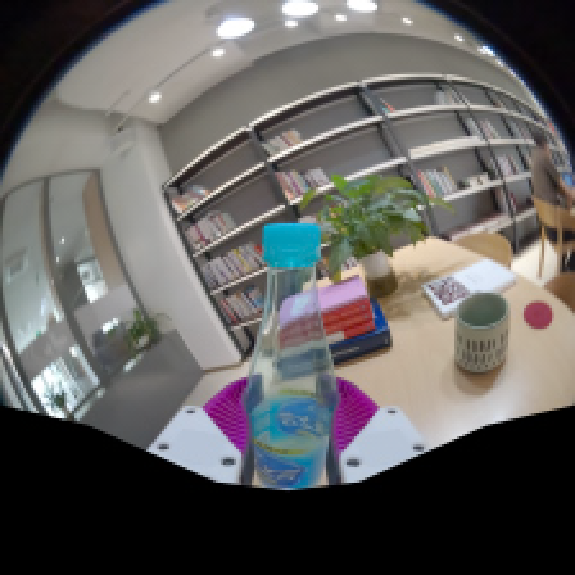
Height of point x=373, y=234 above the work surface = 193 mm
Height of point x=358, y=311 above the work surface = 93 mm
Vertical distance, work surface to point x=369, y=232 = 202 mm
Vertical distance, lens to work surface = 277 mm
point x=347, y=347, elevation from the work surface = 35 mm
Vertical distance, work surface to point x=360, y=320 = 75 mm
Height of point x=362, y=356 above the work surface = 0 mm
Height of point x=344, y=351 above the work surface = 27 mm
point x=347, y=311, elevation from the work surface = 100 mm
